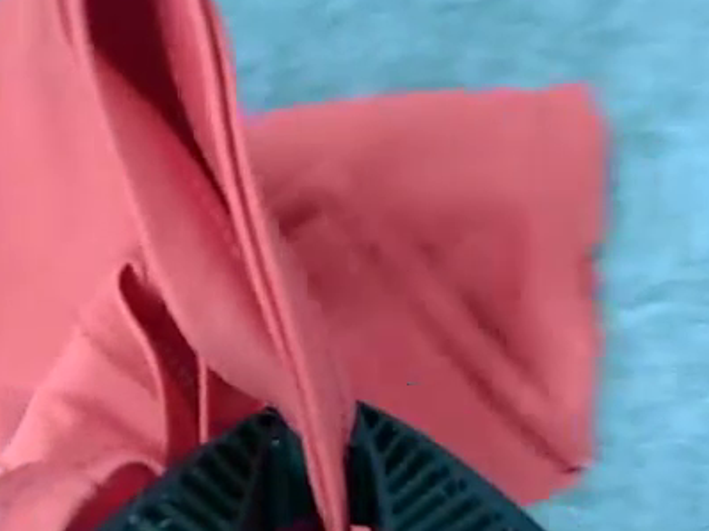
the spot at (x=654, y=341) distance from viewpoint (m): 0.238
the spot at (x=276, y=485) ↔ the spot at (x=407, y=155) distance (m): 0.114
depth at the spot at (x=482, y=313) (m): 0.215
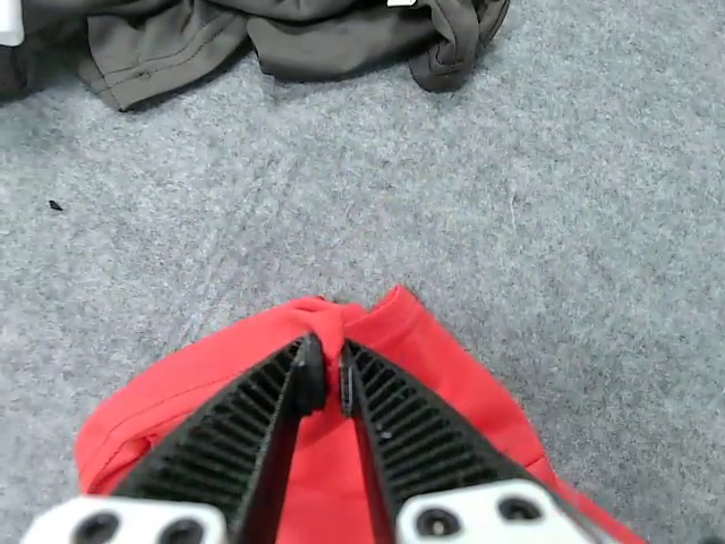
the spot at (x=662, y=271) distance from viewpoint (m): 0.266
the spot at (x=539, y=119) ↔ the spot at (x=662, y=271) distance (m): 0.101
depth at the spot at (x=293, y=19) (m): 0.280
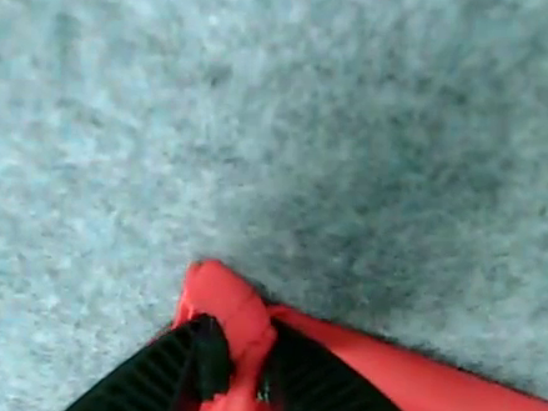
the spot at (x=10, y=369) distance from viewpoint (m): 0.153
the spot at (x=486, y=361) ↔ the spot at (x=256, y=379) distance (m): 0.062
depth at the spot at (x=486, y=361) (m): 0.148
